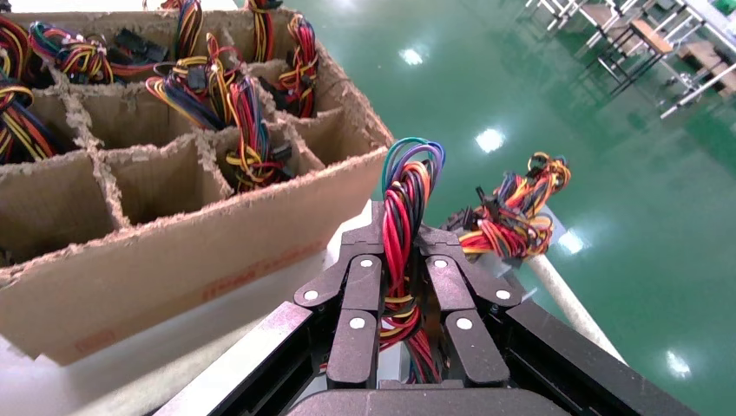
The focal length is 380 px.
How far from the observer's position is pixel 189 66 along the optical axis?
40.4 centimetres

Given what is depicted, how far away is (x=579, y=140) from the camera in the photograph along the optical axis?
2718mm

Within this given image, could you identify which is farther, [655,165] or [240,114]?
[655,165]

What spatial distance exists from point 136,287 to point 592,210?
8.458ft

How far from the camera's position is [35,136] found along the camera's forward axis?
1.093ft

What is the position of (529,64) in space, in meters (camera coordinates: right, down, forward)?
(1.269, -1.179, 2.998)

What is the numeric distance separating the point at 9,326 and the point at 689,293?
3.096 metres

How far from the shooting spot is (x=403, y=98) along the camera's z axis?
2.136m

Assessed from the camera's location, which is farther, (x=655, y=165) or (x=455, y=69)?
(x=655, y=165)

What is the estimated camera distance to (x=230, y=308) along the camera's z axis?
0.540 metres

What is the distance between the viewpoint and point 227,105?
40.4 cm

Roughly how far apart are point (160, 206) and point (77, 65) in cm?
15.7

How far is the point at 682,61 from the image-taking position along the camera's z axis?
4359mm

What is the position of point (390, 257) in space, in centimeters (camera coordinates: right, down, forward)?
(0.7, 1.5, 12.7)

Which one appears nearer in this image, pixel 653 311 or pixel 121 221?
pixel 121 221

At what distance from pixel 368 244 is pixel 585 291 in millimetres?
2199

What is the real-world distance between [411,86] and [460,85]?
41.2cm

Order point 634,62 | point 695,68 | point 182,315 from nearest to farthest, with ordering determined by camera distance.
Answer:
point 182,315 → point 634,62 → point 695,68

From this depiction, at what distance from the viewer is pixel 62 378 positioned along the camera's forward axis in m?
0.430

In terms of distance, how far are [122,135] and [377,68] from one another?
1932 mm

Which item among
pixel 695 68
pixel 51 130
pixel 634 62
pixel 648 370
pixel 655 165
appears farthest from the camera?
pixel 695 68

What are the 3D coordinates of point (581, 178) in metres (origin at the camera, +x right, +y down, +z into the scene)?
(1.401, -0.226, 2.494)

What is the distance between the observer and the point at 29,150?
0.334m
